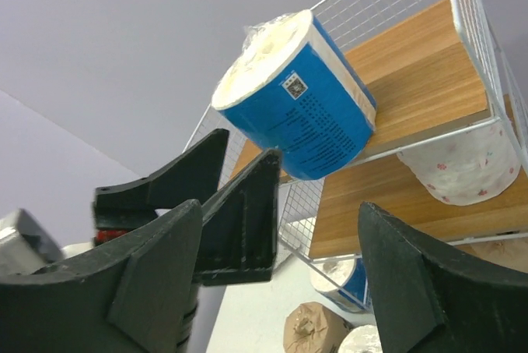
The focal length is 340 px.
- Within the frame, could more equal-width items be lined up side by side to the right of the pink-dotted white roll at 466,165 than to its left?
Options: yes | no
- no
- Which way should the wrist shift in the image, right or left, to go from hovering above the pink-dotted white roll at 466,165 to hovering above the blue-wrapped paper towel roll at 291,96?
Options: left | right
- left
